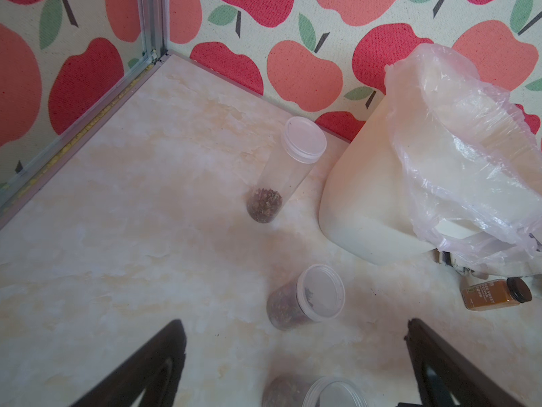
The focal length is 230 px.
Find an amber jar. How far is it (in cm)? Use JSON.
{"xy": [499, 293], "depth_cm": 44.3}
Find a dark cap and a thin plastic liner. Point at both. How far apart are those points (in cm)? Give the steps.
Dark cap: pixel (519, 290), depth ≈ 42.3 cm
Thin plastic liner: pixel (478, 178), depth ≈ 21.9 cm
Difference across the image ≈ 29.8 cm
Depth difference = 42.3 − 21.9 = 20.4 cm
Distance = √(difference across the image² + depth difference²) = √(29.8² + 20.4²) = 36.1 cm
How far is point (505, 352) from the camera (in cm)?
47.4
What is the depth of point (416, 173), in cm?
23.7
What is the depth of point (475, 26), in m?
0.439
